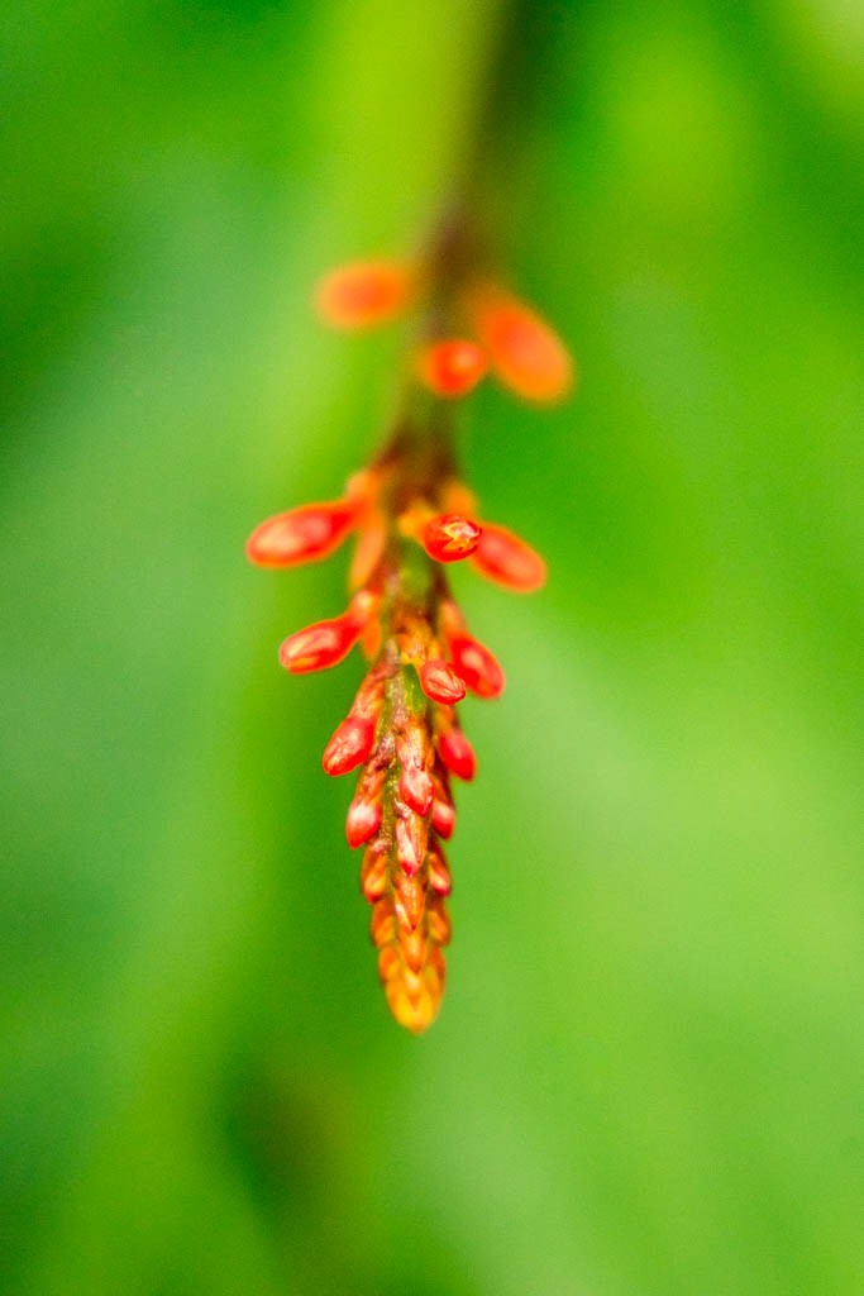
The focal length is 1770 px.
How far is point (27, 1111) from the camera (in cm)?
16.0
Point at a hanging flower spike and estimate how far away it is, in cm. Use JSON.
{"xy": [413, 604], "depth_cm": 11.7}
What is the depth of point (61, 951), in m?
0.162
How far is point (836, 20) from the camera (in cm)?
15.8
